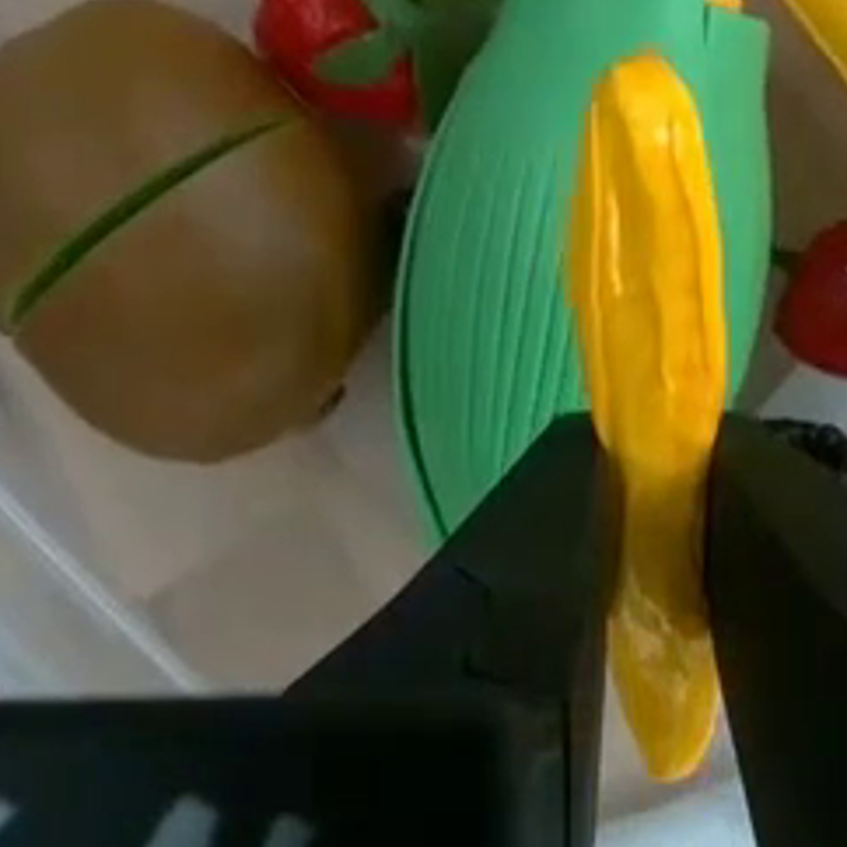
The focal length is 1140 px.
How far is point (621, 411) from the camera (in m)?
0.097
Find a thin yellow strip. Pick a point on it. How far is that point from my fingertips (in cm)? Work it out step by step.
Where the fingertips would meet: pixel (666, 462), depth ≈ 10.9 cm
Thin yellow strip: pixel (638, 320), depth ≈ 9.6 cm
Ahead = object depth − fingertip depth = 9.6 − 10.9 = -1.3 cm
Right of the fingertips ≈ -0.4 cm
Down from the fingertips ≈ -1.4 cm
Straight-line distance = √(ahead² + right² + down²) = √((-1.3)² + (-0.4)² + (-1.4)²) = 2.0 cm
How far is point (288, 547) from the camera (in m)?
0.187
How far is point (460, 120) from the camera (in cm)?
14.1
